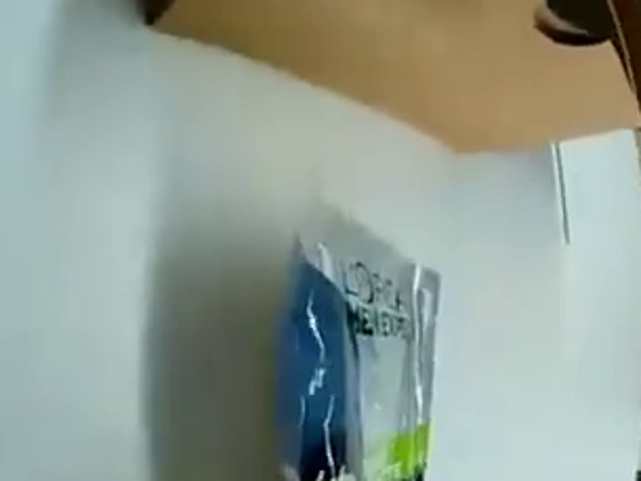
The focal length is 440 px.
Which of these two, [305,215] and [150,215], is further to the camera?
[305,215]

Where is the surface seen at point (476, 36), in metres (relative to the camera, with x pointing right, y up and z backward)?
(0.044, 0.061, -0.115)

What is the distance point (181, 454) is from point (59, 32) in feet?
0.40

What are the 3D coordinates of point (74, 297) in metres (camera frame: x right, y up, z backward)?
(-0.059, -0.011, -0.095)

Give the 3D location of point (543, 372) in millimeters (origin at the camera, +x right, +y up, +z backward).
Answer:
(156, -85, -272)

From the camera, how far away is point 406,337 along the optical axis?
0.17m

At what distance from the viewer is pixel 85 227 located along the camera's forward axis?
0.10m

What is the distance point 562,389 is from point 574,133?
0.23 meters

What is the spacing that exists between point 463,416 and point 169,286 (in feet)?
0.52

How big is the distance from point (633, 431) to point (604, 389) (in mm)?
352

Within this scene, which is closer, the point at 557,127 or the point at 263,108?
the point at 263,108

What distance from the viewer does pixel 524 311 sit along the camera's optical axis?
253 mm

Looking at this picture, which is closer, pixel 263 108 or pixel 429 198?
pixel 263 108

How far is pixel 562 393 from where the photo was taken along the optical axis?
0.30 m

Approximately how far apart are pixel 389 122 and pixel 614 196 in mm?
492

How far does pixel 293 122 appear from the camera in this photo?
146mm

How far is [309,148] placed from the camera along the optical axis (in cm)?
15.0

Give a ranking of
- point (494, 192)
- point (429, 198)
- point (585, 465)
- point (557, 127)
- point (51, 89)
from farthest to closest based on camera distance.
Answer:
1. point (585, 465)
2. point (494, 192)
3. point (429, 198)
4. point (557, 127)
5. point (51, 89)

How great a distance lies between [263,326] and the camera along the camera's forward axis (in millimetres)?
129

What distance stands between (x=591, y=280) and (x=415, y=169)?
0.978 ft

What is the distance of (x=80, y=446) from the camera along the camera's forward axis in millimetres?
89

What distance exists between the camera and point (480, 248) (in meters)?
0.22

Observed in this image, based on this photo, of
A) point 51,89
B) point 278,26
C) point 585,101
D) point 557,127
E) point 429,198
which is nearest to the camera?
point 51,89
